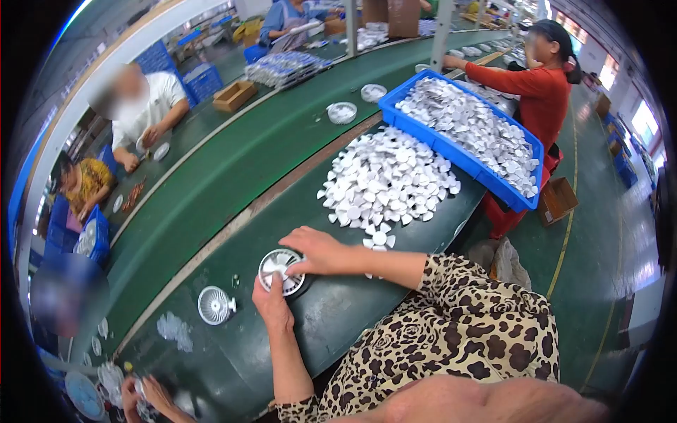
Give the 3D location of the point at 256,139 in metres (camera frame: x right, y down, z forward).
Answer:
(-0.282, -0.254, 0.655)

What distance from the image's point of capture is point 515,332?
136 millimetres

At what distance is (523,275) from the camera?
79.0 centimetres

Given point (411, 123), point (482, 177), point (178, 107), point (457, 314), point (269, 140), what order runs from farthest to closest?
point (178, 107)
point (269, 140)
point (411, 123)
point (482, 177)
point (457, 314)

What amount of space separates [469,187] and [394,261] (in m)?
0.359

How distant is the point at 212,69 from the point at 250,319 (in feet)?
8.945

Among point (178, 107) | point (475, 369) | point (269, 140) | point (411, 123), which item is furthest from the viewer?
point (178, 107)

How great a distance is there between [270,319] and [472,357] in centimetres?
32.6

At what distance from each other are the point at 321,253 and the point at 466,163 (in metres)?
0.480

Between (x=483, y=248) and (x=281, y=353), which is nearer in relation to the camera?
(x=281, y=353)

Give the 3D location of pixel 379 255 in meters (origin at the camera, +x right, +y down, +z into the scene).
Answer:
(0.065, 0.070, 0.363)

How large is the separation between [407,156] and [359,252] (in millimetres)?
301

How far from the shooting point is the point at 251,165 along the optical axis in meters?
0.610

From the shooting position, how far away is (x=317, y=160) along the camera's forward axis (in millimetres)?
601

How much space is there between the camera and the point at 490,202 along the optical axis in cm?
102.9

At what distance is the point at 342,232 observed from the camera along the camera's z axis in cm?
50.7

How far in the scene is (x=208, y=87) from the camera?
189.9 centimetres

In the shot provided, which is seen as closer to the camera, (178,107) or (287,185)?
(287,185)

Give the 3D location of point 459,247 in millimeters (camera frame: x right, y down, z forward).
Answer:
(721, 196, 1170)

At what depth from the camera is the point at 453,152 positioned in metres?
0.544

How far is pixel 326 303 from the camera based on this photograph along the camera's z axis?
43.9 cm

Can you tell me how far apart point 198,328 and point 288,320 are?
27.5cm

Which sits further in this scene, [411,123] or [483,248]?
[483,248]
